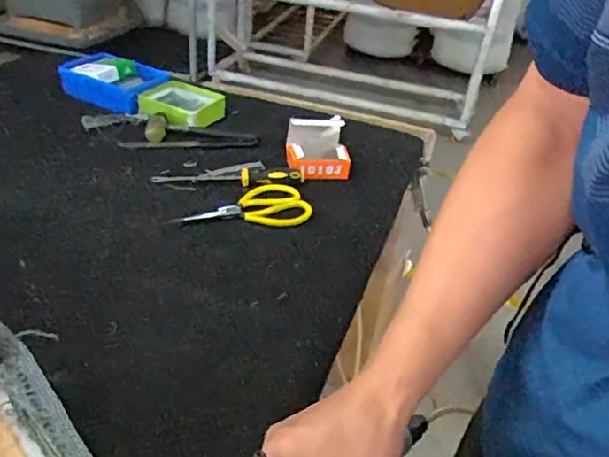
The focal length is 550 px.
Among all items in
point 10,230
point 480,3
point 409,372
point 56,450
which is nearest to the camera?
point 409,372

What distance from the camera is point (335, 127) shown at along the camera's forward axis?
0.992 m

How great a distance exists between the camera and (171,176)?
36.15 inches

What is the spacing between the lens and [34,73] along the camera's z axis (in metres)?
1.108

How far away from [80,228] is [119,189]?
115 millimetres

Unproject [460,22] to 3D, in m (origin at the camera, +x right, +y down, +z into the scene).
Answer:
(0.688, -0.907, 2.454)

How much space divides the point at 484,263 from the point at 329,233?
1.576 ft

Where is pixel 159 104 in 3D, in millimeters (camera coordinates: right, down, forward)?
(-285, -243, 1080)

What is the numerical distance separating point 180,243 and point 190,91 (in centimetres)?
45.2

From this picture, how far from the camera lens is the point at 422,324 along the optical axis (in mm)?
382

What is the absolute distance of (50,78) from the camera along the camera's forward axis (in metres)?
1.112

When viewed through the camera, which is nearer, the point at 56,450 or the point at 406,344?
the point at 406,344

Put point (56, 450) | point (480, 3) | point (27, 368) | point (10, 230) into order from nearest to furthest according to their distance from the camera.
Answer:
point (56, 450) → point (27, 368) → point (10, 230) → point (480, 3)

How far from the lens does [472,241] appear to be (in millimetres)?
389

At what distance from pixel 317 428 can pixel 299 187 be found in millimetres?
589

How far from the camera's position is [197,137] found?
3.425ft

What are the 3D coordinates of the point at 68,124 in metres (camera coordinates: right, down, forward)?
(-0.436, -0.192, 1.007)

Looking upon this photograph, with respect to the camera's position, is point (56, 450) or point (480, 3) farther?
point (480, 3)

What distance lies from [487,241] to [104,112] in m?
0.891

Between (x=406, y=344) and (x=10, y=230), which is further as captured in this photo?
(x=10, y=230)

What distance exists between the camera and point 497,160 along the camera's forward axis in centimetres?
39.9

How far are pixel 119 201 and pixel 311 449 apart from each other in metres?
0.585

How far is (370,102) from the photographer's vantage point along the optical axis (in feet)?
9.369
